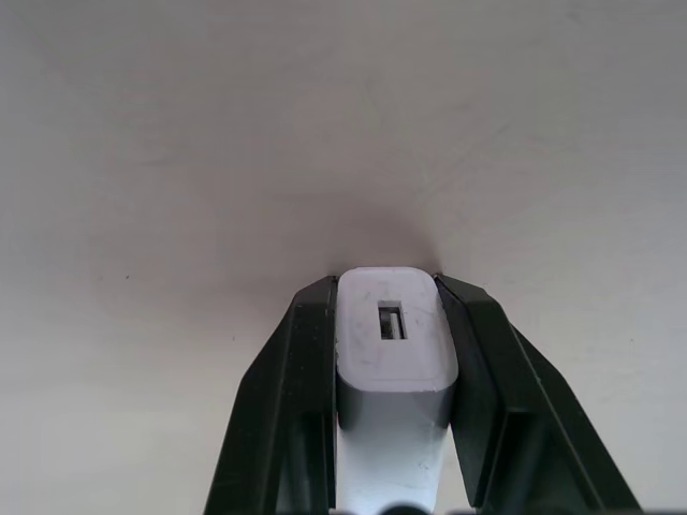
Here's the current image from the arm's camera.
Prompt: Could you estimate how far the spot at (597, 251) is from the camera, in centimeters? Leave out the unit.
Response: 9.9

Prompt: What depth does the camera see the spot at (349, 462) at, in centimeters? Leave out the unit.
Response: 8.4

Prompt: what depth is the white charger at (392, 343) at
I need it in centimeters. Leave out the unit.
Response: 7.9

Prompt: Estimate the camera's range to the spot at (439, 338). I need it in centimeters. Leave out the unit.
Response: 8.0

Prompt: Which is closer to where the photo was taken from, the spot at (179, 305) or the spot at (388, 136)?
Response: spot at (388, 136)

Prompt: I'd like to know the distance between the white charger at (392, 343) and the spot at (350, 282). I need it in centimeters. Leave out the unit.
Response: 1.6

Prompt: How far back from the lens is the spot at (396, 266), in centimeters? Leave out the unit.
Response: 9.9

